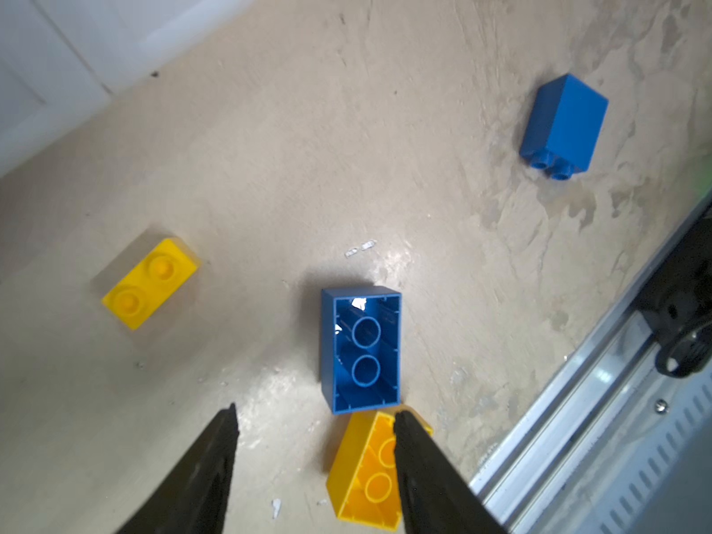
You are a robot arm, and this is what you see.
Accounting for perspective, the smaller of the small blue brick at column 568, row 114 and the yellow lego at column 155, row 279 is the yellow lego.
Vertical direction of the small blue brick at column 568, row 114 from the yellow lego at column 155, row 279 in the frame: up
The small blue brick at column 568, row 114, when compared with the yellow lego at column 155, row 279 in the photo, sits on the right.
